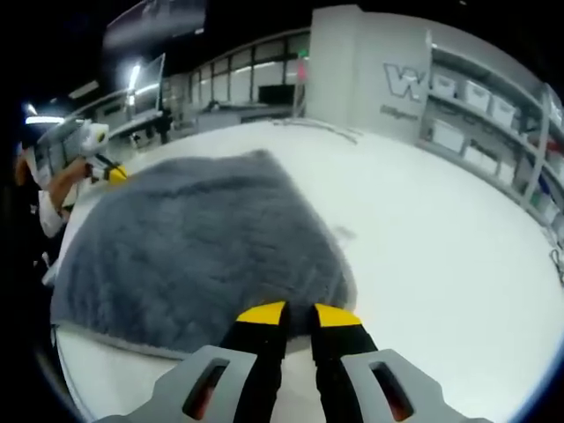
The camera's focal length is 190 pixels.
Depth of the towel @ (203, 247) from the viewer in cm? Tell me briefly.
Around 14.3 centimetres.
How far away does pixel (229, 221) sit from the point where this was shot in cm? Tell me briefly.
17.2 centimetres from the camera.
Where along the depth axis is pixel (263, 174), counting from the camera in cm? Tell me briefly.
25.0 centimetres, roughly.
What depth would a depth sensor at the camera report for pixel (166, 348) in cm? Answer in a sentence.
I'd estimate 7.4 centimetres.
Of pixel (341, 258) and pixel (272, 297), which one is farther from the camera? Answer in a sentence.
Pixel (341, 258) is the farther one.
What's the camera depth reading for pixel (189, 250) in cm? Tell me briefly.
Maybe 13.8 centimetres.
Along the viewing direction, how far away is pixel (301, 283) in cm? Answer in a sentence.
The depth is 12.6 centimetres.
